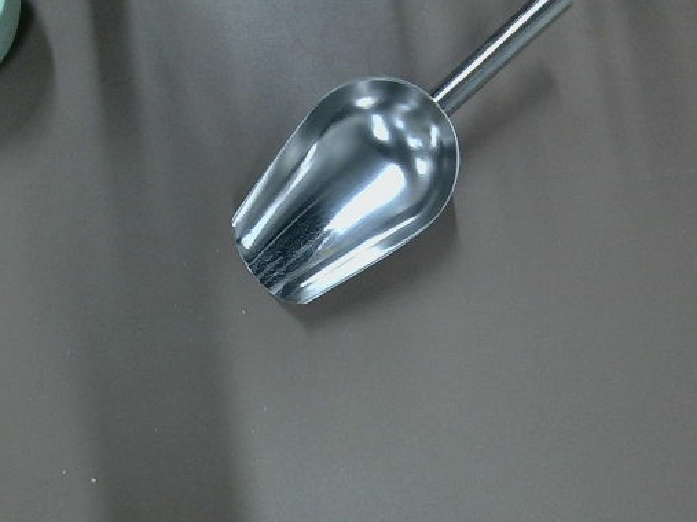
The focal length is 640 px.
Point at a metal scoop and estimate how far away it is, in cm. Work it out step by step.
Location: (359, 180)
Edges: (354, 81), (457, 175)
Size in the image = √((457 - 354)² + (175 - 81)²) = 139 px
Actual size ≈ 8.1 cm
Distance = focal length × actual size / size in the image = 640 × 8.1 / 139 = 37.3 cm
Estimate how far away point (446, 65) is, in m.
0.406
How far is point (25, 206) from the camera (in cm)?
41.4
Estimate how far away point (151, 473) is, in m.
0.403
